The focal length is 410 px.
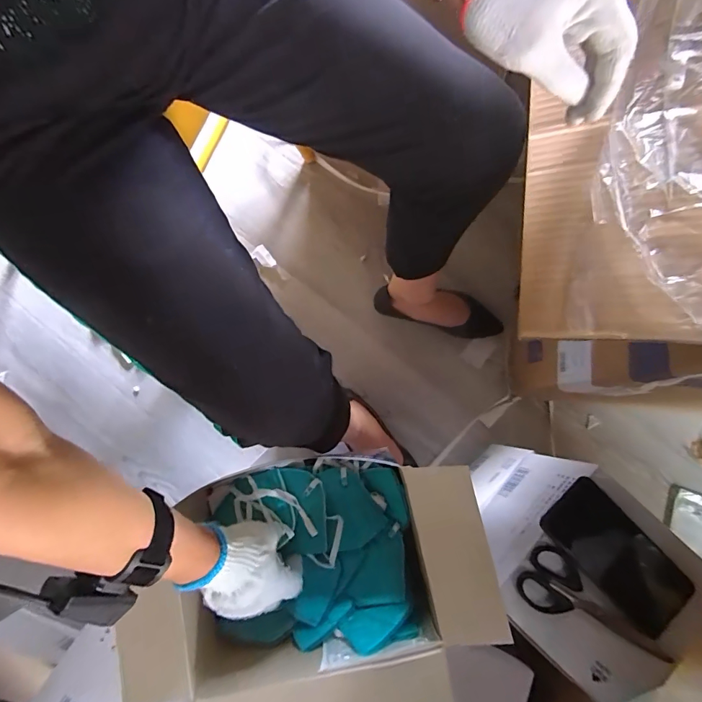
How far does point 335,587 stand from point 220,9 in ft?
2.042

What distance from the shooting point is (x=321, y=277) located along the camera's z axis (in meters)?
0.867

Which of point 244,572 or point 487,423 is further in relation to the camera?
point 487,423

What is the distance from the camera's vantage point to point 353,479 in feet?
1.798

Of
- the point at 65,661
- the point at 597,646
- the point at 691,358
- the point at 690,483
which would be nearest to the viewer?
the point at 691,358

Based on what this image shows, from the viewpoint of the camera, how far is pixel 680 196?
311 millimetres

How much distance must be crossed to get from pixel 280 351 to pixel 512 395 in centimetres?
56.9

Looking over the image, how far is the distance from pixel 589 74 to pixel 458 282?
60.0 centimetres

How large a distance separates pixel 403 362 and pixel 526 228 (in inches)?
19.43

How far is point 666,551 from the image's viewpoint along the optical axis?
0.436 metres

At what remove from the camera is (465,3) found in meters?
0.278

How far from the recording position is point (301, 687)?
463 millimetres

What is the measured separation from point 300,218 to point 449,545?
2.338 feet

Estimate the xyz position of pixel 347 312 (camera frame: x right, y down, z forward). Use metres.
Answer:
(-0.008, -0.081, 0.860)

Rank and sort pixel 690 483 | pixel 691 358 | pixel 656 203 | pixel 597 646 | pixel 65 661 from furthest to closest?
pixel 690 483 > pixel 65 661 > pixel 597 646 > pixel 691 358 > pixel 656 203

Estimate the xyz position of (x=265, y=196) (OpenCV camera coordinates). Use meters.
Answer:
(-0.189, -0.342, 0.900)

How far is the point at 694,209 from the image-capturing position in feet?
0.998

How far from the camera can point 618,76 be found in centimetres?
28.2

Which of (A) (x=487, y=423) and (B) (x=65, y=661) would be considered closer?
(B) (x=65, y=661)

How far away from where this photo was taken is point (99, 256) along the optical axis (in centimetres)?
35.1

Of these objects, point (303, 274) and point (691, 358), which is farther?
point (303, 274)

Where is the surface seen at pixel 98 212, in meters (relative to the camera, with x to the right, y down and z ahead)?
(-0.214, -0.117, 0.345)

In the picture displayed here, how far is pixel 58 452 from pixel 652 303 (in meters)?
0.439
